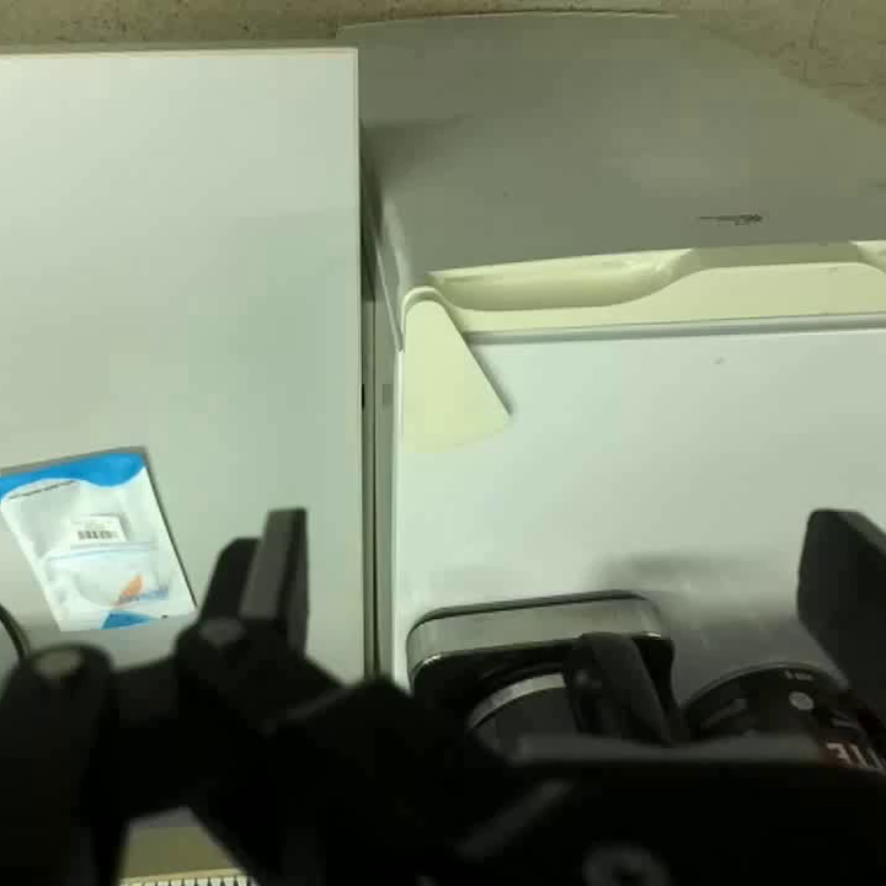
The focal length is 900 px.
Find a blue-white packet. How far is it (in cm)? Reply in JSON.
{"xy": [102, 548], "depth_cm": 85.7}
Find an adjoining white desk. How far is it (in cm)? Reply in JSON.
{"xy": [90, 247], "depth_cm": 68.6}
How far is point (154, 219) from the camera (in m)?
0.677
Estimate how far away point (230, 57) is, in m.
0.611
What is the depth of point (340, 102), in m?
0.637
